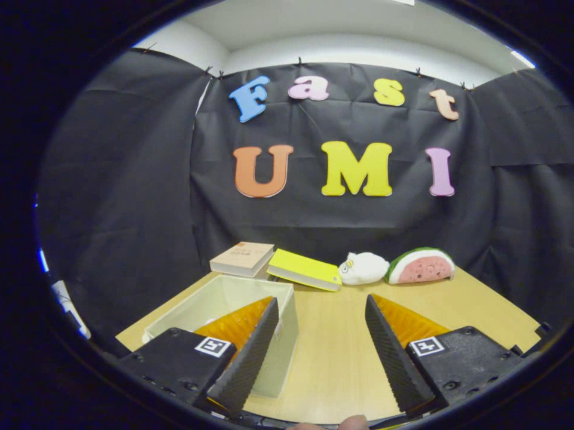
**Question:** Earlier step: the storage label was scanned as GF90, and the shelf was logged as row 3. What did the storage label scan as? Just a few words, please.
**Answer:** GF90

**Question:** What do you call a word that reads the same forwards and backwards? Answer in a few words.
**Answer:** A palindrome

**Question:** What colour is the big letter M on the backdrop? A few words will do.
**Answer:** Bright yellow

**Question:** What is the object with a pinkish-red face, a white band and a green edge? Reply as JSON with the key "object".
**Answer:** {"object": "watermelon slice plush"}

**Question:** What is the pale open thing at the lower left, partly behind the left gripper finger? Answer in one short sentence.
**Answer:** It is an open bin.

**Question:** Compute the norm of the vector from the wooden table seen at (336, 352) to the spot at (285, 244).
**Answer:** 697 mm

